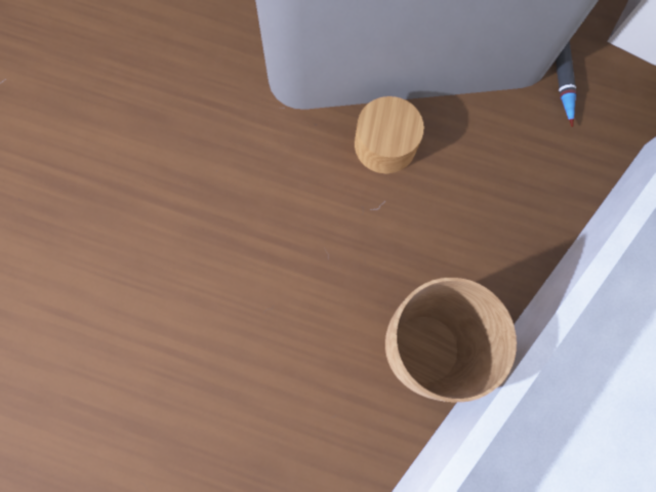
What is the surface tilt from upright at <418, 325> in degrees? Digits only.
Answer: 90
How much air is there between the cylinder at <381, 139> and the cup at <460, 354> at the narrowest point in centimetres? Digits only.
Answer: 7.3
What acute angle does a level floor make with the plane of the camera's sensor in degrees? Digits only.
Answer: 14
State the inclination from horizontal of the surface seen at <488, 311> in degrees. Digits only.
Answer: 89
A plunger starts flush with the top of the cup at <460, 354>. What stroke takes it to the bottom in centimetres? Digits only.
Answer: 6.2
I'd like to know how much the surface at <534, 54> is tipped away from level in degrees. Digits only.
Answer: 90
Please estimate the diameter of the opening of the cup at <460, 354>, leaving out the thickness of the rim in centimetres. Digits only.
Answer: 4.5
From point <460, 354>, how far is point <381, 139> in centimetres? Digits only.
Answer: 11.2
